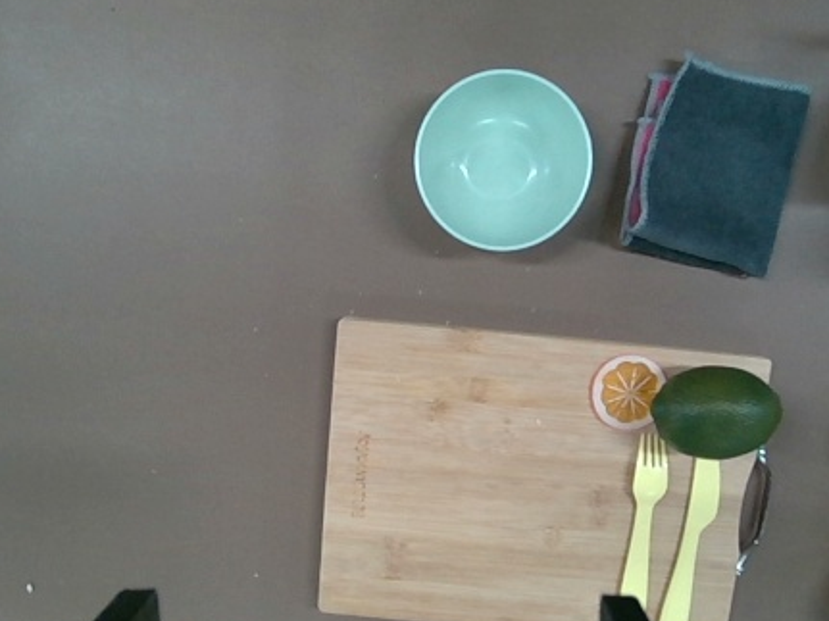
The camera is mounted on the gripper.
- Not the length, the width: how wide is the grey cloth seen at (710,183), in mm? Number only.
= 106
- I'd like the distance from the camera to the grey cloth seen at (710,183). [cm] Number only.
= 53.4
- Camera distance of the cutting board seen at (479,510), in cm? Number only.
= 58.0
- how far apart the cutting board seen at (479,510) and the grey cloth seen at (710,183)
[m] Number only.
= 0.298
